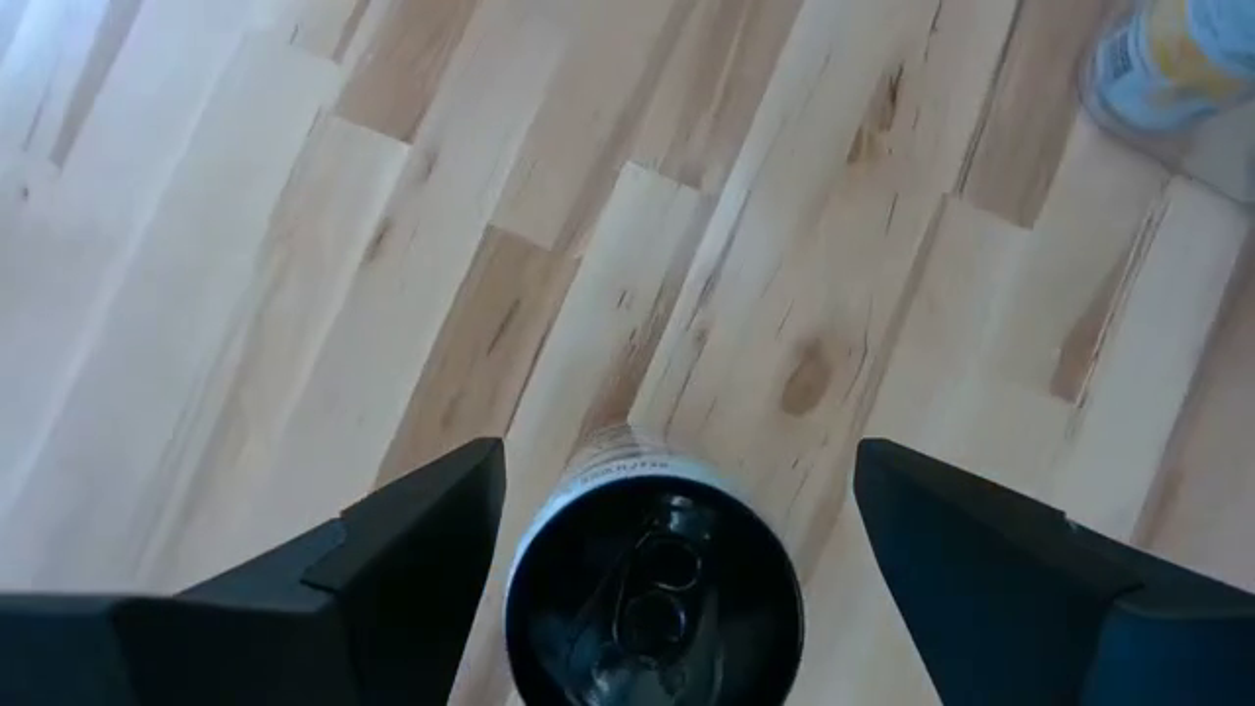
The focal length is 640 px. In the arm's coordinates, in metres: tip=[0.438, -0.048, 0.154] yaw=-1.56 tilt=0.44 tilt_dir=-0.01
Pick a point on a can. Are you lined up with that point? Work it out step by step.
Can: at (652, 585)
Where the gripper would land: (687, 465)
Gap right in the image ~ -0.006 m
Gap up in the image ~ -0.022 m
Image right, in the arm's axes = (cos(yaw), sin(yaw)) = (cos(-1.56), sin(-1.56)) = (0.011, -1.000)
Image up, in the arm's axes = (-sin(yaw), cos(yaw)) = (1.000, 0.011)
Move = gap right * image right + gap up * image up = -0.006 * (0.011, -1.000) + (-0.022) * (1.000, 0.011) = (-0.022, 0.006) m
Goal = tip + move = (0.438, -0.048) + (-0.022, 0.006) = (0.416, -0.042) m
Length of the move = sqrt((-0.022)**2 + 0.006**2) = 0.023 m
Lined up (within 0.02 m)? 0.023 >= 0.02, so no
